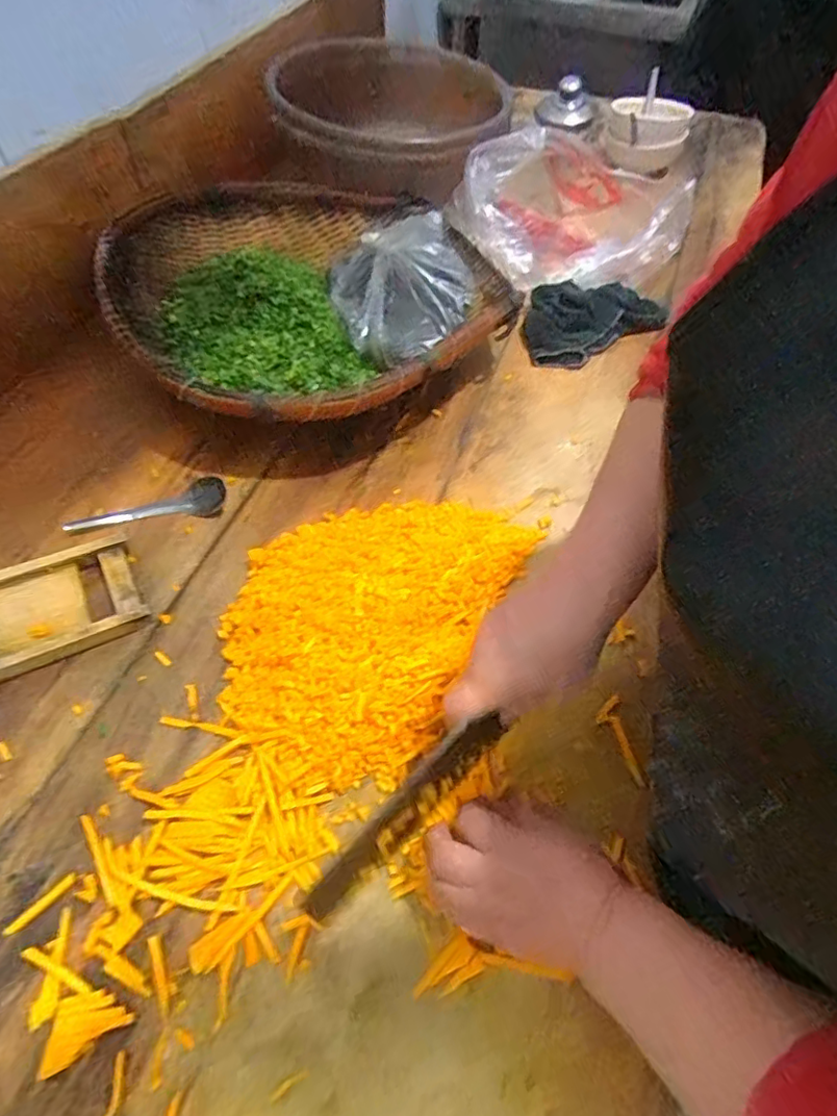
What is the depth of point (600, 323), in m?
0.783
